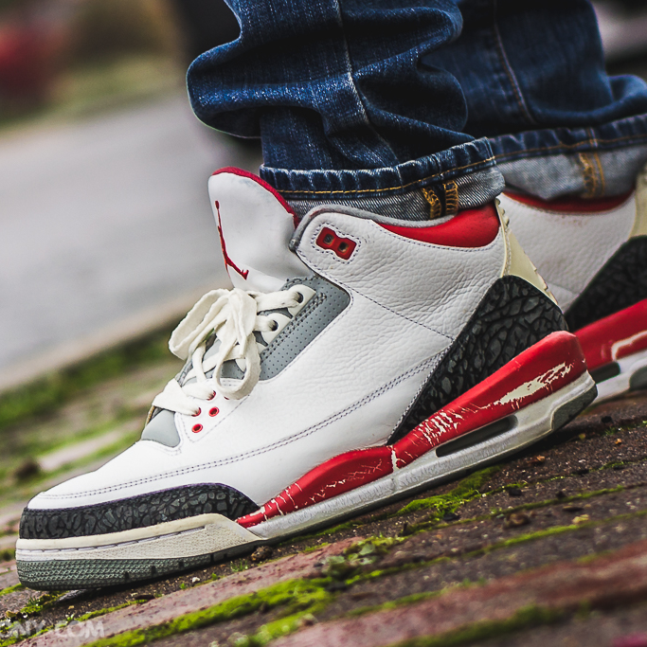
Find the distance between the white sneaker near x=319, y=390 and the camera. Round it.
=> 67cm
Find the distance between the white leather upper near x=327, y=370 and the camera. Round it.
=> 68cm
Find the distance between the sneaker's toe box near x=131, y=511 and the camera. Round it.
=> 66cm
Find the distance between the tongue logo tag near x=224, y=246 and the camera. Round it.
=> 70cm
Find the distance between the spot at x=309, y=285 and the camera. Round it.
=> 68cm
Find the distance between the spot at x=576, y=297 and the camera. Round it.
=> 76cm
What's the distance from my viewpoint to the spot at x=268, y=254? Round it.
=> 68cm
